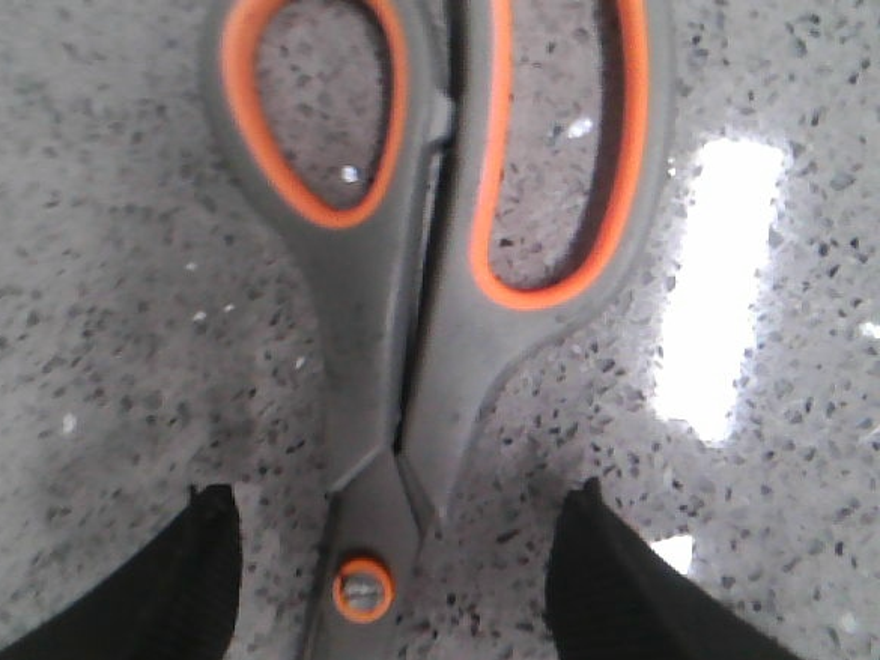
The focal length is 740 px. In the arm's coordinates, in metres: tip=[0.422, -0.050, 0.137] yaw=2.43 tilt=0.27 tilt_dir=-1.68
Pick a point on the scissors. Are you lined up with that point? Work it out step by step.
Scissors: pixel (399, 348)
Going straight down, the gripper lands at: (404, 519)
Error right in the picture ≈ -0.001 m
Error up in the picture ≈ 0.029 m
Picture right, in the arm's axes = (cos(yaw), sin(yaw)) = (cos(2.43), sin(2.43)) = (-0.757, 0.653)
Picture up, in the arm's axes = (-sin(yaw), cos(yaw)) = (-0.653, -0.757)
Move = error right × picture right + error up × picture up = -0.001 × (-0.757, 0.653) + 0.029 × (-0.653, -0.757) = (-0.018, -0.023) m
New position = tip + move = (0.422, -0.050) + (-0.018, -0.023) = (0.404, -0.073) m
Distance to move = √((-0.018)² + (-0.023)²) = 0.029 m
Lined up (within 0.02 m)? 0.029 ≥ 0.02, so no
